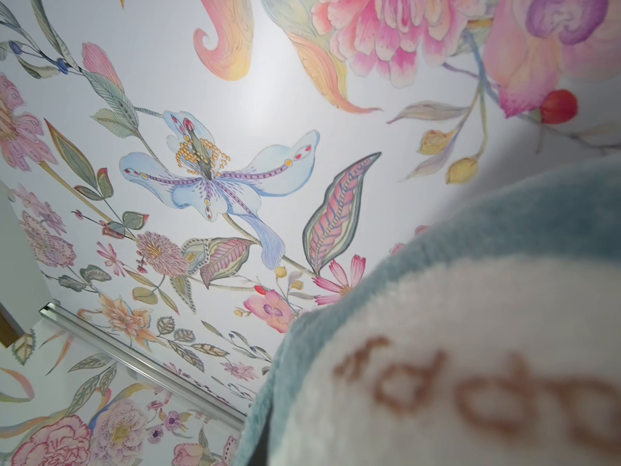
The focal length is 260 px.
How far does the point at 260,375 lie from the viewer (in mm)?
563

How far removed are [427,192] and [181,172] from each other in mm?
264

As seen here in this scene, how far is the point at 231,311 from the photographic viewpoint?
44.9 cm

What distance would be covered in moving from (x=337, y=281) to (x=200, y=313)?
0.987ft

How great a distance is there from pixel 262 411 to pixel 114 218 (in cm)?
44.2

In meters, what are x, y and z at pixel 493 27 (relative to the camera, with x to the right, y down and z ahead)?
(0.110, -0.116, 0.156)

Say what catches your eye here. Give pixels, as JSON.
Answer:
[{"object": "blanket", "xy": [503, 322]}]

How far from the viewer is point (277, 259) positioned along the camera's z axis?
0.338 meters

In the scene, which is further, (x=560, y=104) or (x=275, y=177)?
(x=275, y=177)

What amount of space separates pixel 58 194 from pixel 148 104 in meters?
0.288

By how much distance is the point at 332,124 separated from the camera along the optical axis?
216 mm

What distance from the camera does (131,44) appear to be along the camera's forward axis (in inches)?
8.88

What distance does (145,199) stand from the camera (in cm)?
34.6

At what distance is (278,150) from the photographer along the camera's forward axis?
0.804 feet

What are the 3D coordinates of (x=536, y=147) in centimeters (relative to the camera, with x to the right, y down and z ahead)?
(15.9, -5.6, 18.6)

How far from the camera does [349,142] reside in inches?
8.72

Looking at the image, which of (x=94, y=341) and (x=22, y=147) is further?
(x=94, y=341)

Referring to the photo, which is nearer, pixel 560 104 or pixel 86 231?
pixel 560 104
